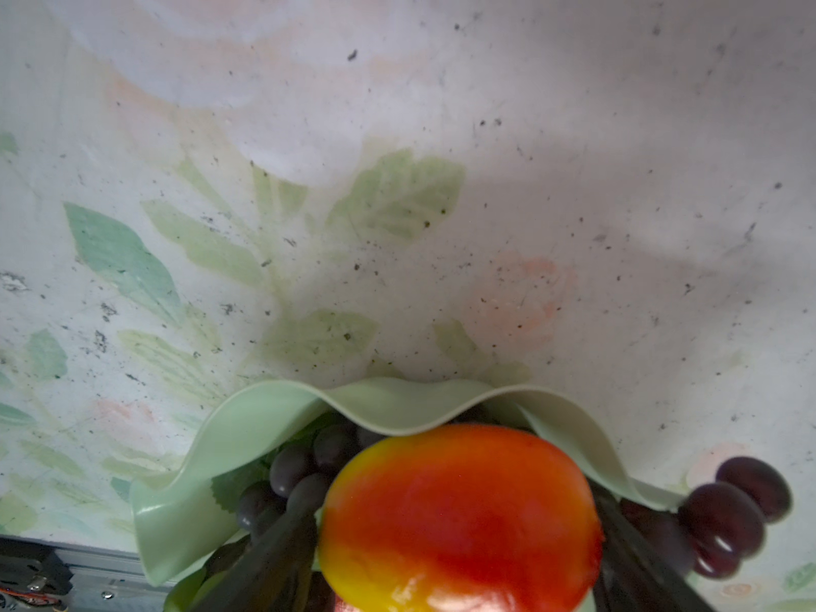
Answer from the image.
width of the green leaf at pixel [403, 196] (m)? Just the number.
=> 0.035
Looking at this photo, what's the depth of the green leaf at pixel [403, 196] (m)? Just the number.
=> 0.123
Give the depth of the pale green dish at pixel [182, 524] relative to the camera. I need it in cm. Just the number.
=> 13.7
